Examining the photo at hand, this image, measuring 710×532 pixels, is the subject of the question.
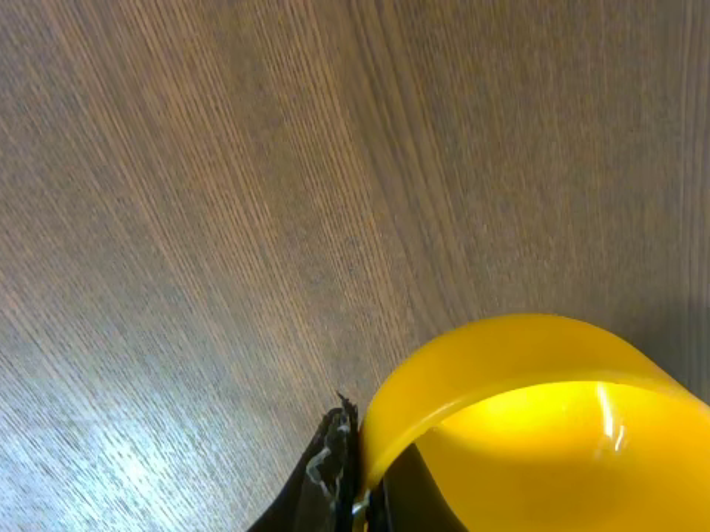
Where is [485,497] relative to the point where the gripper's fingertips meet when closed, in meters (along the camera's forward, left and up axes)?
(0.007, -0.026, -0.016)

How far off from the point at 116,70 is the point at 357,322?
0.154 meters

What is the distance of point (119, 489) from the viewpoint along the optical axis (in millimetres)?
253

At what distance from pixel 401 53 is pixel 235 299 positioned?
13.5 centimetres

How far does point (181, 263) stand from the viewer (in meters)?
0.219

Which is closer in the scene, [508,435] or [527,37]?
[508,435]

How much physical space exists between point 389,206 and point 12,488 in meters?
0.231

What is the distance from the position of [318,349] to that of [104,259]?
108mm

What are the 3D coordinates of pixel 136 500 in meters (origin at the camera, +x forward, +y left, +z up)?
(0.258, 0.116, -0.125)

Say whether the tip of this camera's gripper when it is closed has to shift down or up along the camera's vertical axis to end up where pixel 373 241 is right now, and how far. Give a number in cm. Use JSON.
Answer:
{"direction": "up", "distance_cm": 4.6}

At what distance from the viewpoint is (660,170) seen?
0.852 feet

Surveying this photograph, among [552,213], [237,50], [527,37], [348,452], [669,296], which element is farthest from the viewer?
[669,296]

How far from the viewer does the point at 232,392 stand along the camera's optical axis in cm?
24.8

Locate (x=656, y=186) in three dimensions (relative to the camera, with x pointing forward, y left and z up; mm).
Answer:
(263, -170, 45)

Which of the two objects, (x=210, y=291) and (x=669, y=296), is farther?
(x=669, y=296)

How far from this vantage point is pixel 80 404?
232 millimetres

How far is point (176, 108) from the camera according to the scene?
197 mm

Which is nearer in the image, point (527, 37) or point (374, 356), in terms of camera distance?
point (527, 37)

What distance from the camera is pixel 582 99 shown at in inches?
9.22

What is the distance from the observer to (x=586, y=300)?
28.0 cm

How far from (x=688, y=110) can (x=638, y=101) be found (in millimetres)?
34

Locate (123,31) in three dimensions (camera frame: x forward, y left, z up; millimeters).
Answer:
(183, 87, 89)

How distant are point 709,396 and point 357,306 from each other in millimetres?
285

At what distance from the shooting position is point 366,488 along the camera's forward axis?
7.0 cm

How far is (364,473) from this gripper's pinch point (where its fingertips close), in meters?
0.024

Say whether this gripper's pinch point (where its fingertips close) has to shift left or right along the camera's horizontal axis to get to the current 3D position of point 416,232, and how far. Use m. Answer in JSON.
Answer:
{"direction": "right", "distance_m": 0.028}

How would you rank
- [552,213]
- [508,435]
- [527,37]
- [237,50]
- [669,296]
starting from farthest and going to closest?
[669,296] → [552,213] → [527,37] → [237,50] → [508,435]
